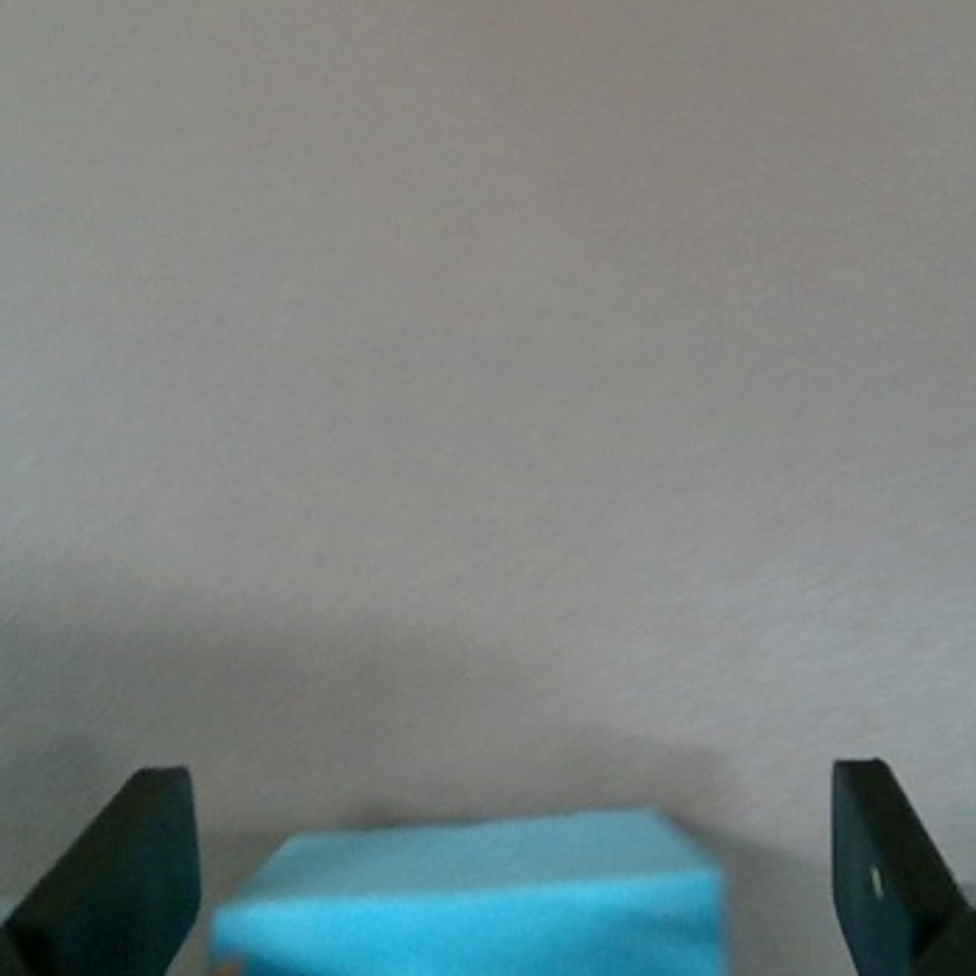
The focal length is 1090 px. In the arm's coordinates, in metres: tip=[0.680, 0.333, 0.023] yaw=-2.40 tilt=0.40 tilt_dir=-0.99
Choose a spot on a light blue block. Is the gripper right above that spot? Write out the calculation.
Light blue block: pixel (535, 932)
Spot straight below the gripper: (516, 769)
Error right in the image ≈ 0.002 m
Error up in the image ≈ -0.015 m
Image right, in the arm's axes = (cos(yaw), sin(yaw)) = (cos(-2.40), sin(-2.40)) = (-0.737, -0.675)
Image up, in the arm's axes = (-sin(yaw), cos(yaw)) = (0.675, -0.737)
Move = error right · image right + error up · image up = 0.002 · (-0.737, -0.675) + (-0.015) · (0.675, -0.737) = (-0.012, 0.010) m
Goal = tip + move = (0.680, 0.333) + (-0.012, 0.010) = (0.668, 0.343) m
Length of the move = √((-0.012)² + 0.010²) = 0.016 m
Lined up (within 0.02 m)? 0.016 < 0.02, so yes
